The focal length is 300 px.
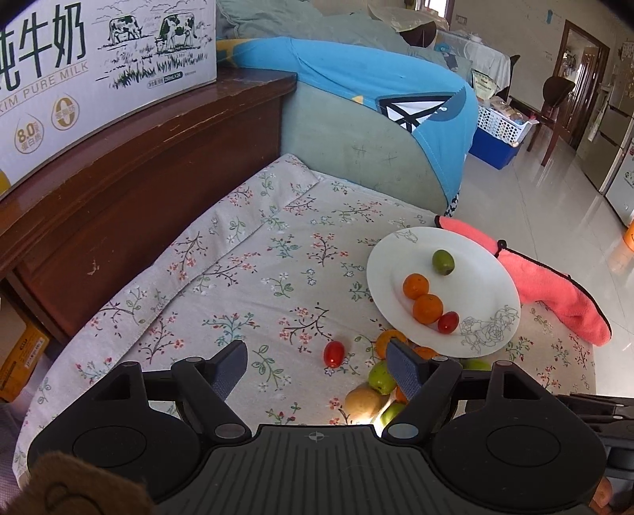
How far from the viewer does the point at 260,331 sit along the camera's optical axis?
28.6cm

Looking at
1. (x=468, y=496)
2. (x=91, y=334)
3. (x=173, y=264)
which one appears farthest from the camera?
(x=173, y=264)

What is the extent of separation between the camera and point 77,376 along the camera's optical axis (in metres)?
0.200

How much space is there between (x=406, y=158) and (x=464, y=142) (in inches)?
3.96

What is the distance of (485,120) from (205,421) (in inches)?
75.78

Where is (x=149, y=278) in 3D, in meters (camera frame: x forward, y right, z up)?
(0.271, -0.173, -0.005)

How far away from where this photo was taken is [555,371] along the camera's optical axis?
27.4 centimetres

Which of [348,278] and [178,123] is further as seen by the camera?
[348,278]

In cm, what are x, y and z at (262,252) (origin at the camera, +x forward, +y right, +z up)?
(36.3, -6.9, 2.6)

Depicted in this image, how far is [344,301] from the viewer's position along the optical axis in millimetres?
324

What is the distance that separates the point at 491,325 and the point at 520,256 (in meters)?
0.142

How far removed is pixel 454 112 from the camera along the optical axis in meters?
0.355

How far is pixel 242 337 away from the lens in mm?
279

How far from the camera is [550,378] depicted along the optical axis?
267 mm

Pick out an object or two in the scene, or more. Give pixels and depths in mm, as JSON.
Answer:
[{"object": "lone tomato", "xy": [334, 353], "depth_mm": 264}]

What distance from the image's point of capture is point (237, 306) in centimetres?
30.6

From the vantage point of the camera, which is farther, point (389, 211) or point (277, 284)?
point (389, 211)

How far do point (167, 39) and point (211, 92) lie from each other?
3.68 inches
